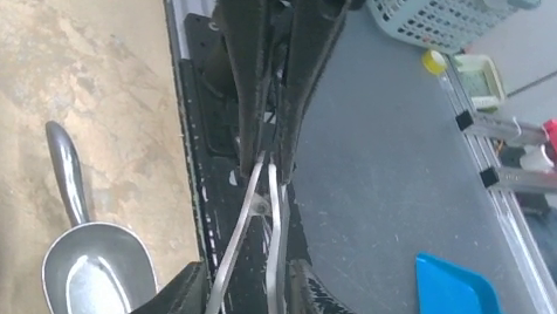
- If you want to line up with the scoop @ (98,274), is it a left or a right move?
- Left
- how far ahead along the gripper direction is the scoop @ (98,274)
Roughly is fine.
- 12cm
